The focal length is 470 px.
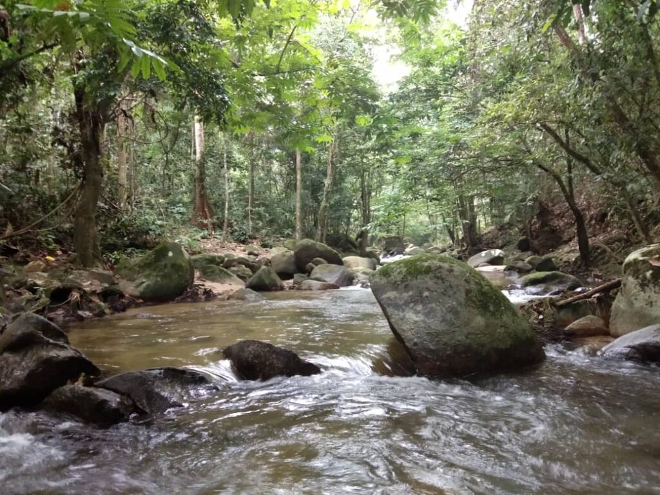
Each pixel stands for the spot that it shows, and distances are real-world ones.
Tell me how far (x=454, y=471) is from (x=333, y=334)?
388 centimetres

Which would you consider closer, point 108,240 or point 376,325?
point 376,325

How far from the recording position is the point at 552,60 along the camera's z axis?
8.38m

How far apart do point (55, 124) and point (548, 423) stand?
444 inches

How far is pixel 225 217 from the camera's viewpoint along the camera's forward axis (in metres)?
17.3

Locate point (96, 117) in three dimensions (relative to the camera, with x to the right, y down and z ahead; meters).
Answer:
(-4.82, -2.68, 9.66)

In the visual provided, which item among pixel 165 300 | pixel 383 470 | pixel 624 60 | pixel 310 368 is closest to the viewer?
pixel 383 470

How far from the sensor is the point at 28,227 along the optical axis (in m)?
9.23

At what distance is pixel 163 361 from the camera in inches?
209

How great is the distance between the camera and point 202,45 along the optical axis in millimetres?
7430

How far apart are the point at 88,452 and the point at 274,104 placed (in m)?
7.09

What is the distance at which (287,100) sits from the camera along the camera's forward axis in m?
8.78

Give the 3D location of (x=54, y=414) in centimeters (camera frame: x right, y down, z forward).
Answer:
(-223, 135, 379)

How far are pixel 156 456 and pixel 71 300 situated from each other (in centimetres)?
580

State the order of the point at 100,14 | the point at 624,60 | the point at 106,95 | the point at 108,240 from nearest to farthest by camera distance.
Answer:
the point at 100,14 < the point at 624,60 < the point at 106,95 < the point at 108,240

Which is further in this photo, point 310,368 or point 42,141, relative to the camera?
point 42,141

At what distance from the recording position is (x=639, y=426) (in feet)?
12.0

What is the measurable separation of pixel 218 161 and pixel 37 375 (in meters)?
17.7

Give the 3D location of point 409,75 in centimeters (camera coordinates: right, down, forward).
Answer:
(267, -576, 1567)

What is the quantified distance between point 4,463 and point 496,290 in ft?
15.9

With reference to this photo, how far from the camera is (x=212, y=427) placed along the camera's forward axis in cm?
379

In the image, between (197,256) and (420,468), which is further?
(197,256)

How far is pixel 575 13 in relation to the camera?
31.5 ft
